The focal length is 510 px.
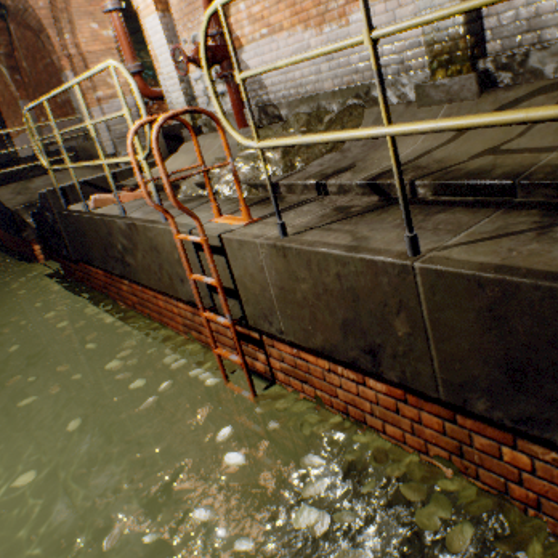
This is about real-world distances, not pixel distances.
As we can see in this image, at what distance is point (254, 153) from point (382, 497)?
12.2 feet

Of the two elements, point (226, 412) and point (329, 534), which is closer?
point (329, 534)

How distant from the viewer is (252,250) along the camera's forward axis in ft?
10.6

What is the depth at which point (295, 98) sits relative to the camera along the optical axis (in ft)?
18.9

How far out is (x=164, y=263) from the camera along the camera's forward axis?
4638mm

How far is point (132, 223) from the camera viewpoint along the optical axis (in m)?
4.90

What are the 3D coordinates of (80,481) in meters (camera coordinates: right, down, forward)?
(-3.35, 3.47, 9.91)

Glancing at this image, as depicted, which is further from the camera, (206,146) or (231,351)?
(206,146)

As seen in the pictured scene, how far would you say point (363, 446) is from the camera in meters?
3.25

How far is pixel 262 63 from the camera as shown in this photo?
6142mm

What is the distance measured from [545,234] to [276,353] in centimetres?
216

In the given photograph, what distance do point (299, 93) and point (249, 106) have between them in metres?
3.32

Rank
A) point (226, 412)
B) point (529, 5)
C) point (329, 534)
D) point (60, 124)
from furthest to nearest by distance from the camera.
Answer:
1. point (60, 124)
2. point (226, 412)
3. point (329, 534)
4. point (529, 5)

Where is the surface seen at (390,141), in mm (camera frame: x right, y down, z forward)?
(462, -567, 2021)

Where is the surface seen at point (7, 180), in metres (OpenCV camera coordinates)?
(-8.43, -3.22, 17.34)

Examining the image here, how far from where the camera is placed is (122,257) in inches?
220

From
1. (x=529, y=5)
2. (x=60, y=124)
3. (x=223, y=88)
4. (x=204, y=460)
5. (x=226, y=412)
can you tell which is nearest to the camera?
(x=529, y=5)

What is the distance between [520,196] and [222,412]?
369cm

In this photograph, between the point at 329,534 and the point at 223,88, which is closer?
the point at 329,534

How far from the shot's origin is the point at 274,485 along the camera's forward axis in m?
4.86

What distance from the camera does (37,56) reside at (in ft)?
43.8

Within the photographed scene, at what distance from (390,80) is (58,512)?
29.4 feet

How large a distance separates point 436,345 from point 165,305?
3571mm
